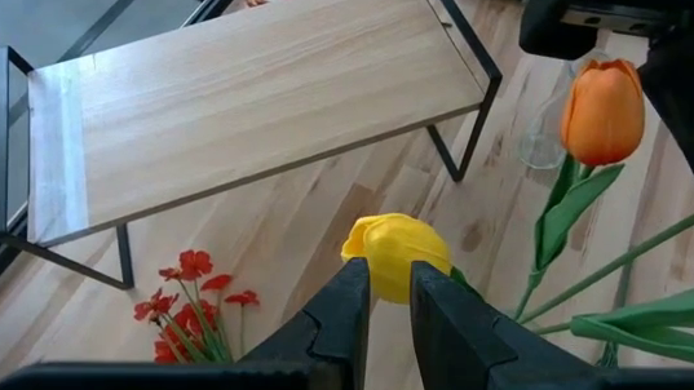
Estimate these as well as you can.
Between the surface at (185, 215) and the surface at (56, 61), the distance is 180.5 cm.
Seen from the camera, of the surface at (56, 61) and the surface at (406, 184) the further one is the surface at (56, 61).
The real-world distance between the surface at (31, 196) and the surface at (39, 96) is approximately 11.2 cm.
In the depth comparison of the surface at (31, 196) and the surface at (494, 211), the closer one is the surface at (31, 196).
Along the camera's viewing axis, the surface at (359, 173) is 51.4 cm out.
The surface at (39, 96) appears at a camera distance of 40.8 cm.
From where the picture was taken, the surface at (185, 215) is about 50.6 cm away.
